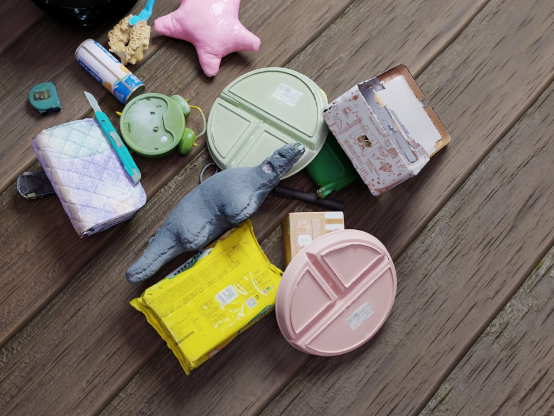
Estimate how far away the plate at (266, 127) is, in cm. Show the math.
Endpoints: (206, 128), (328, 128)
Real size ≈ 21.9 cm
Size in the image = 328 - 206 = 122 px
Focal length ≈ 530 px
Depth = focal length × real size / size in the image = 530 × 21.9 / 122 = 95.1 cm
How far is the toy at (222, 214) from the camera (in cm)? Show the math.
Endpoints: (125, 272), (300, 158)
Real size ≈ 35.0 cm
Size in the image = √((300 - 125)² + (272 - 158)²) = 209 px
Depth = focal length × real size / size in the image = 530 × 35.0 / 209 = 88.8 cm
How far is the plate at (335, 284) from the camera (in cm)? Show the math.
Endpoints: (336, 230), (335, 355)
Real size ≈ 20.8 cm
Size in the image = √((336 - 335)² + (355 - 230)²) = 125 px
Depth = focal length × real size / size in the image = 530 × 20.8 / 125 = 88.2 cm
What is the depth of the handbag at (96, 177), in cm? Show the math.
Endpoints: (63, 123), (116, 224)
Real size ≈ 19.7 cm
Size in the image = √((116 - 63)² + (224 - 123)²) = 114 px
Depth = focal length × real size / size in the image = 530 × 19.7 / 114 = 91.6 cm
